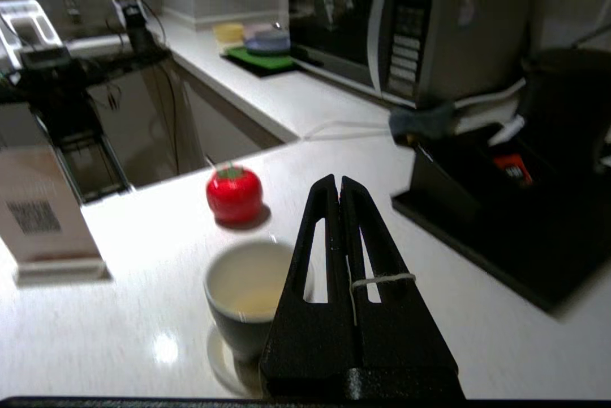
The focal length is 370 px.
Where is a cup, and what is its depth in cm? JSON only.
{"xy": [246, 272], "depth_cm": 32.1}
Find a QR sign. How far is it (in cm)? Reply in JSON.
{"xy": [33, 213], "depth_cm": 39.7}
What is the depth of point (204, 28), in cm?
153.8
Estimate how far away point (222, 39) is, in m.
1.369
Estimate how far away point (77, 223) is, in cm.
40.9
